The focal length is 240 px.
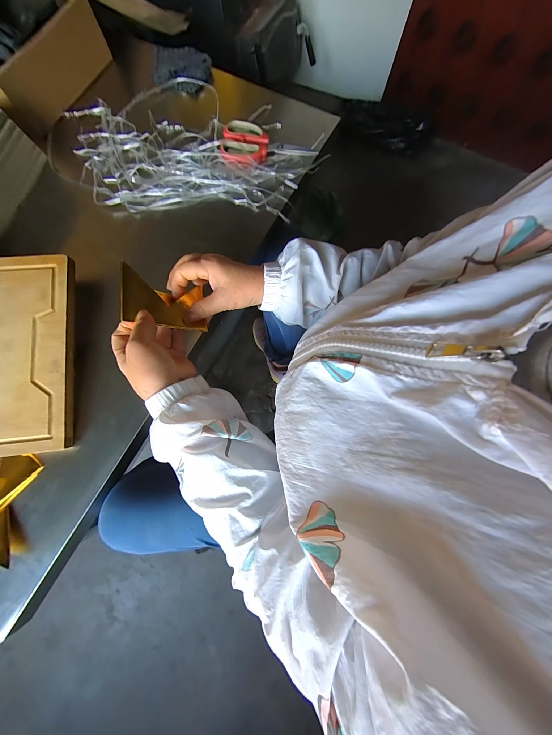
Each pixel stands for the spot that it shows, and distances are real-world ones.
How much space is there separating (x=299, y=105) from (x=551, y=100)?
1.051 metres

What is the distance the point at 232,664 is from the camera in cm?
68.3

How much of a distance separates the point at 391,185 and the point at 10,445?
1369 millimetres

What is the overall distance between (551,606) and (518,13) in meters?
1.409

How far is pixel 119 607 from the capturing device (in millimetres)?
698

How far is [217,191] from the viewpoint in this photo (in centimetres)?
44.0

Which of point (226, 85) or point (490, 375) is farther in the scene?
point (226, 85)

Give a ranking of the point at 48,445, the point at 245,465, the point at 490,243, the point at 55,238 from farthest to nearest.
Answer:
the point at 55,238 > the point at 48,445 > the point at 245,465 > the point at 490,243

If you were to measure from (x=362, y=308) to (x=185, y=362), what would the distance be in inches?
8.02

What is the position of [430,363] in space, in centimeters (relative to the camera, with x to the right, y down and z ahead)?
(8.4, -0.2, 13.0)

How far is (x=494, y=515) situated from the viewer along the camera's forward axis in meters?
0.085

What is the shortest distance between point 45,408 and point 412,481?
0.446 m

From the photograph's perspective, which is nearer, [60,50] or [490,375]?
[490,375]

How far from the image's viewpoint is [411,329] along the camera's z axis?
148 millimetres

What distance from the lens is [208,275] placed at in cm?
28.6

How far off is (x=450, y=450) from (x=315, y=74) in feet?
5.339

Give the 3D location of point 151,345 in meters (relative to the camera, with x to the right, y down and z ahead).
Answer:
(-0.127, -0.022, 0.244)

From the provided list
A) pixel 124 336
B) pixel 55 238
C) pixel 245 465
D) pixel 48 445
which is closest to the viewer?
pixel 245 465

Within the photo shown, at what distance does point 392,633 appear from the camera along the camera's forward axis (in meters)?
0.077

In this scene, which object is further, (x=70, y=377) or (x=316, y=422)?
(x=70, y=377)

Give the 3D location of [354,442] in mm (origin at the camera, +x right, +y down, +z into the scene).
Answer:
(48, 46, 147)

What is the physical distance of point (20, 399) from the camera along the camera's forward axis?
33.4 centimetres

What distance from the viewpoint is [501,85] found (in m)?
0.840
